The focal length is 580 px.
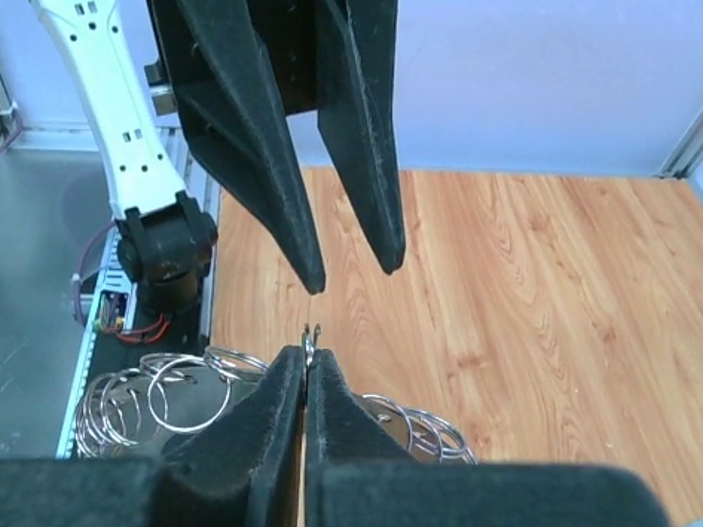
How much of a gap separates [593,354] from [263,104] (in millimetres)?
615

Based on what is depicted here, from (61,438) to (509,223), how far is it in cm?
59.7

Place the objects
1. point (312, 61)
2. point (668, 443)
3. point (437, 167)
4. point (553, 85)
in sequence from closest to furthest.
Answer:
point (312, 61) → point (668, 443) → point (553, 85) → point (437, 167)

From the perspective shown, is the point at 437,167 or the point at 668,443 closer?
the point at 668,443

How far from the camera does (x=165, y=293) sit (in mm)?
577

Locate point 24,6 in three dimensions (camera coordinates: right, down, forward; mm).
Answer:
(-386, -304, 677)

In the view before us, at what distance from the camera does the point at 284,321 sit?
2.108 ft

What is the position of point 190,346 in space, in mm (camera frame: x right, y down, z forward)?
(-169, 88, 600)

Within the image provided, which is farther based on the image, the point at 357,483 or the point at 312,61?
the point at 312,61

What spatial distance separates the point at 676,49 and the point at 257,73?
2.762 ft

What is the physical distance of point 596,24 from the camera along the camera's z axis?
771 millimetres

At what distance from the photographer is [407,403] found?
1.955 ft

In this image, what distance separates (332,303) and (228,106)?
0.498 meters

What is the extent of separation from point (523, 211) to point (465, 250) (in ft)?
0.411

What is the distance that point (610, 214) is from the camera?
83.7cm

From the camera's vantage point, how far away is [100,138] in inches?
19.36

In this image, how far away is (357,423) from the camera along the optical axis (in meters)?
0.094

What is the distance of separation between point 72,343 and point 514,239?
554 millimetres

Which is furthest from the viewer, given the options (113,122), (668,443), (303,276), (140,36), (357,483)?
(140,36)

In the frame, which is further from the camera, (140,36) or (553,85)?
(553,85)

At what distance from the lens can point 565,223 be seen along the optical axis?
81.0cm

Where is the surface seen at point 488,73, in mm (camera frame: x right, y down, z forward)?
(188, -261, 810)

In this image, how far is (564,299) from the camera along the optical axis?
2.359ft
